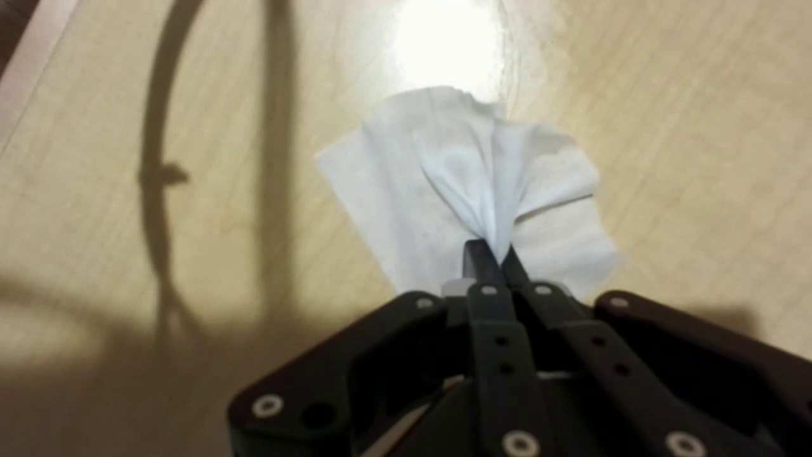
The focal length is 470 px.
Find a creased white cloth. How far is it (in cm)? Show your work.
Position in the image: (446, 175)
Opposite edges: (331, 187), (591, 194)
Apparent size = sqrt((591 - 331)**2 + (194 - 187)**2) = 260 px
Real size ~ 9.5 cm
Distance = focal length * real size / apparent size = 470 * 9.5 / 260 = 17.2 cm
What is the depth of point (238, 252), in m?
0.185
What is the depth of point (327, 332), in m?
0.183
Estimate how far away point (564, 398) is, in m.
0.090
